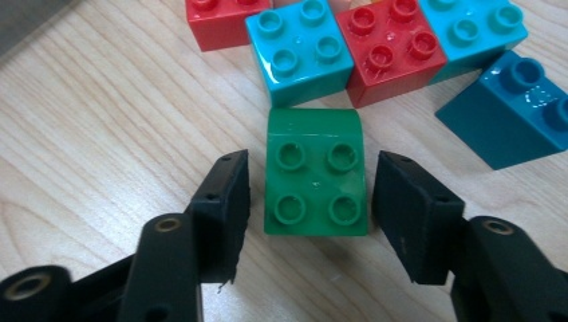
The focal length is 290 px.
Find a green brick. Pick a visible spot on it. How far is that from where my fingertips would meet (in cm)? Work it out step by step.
Where the fingertips would meet: at (306, 177), depth ~ 11.2 cm
Green brick: at (316, 192), depth ~ 8.0 cm
Forward = object depth - fingertip depth = 8.0 - 11.2 = -3.2 cm
Right of the fingertips ~ 0.0 cm
Down from the fingertips ~ 0.2 cm
Total distance = sqrt(forward**2 + right**2 + down**2) = sqrt((-3.2)**2 + 0.0**2 + 0.2**2) = 3.2 cm
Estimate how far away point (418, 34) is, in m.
0.101
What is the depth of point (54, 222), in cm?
10.9
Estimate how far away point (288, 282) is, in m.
0.103
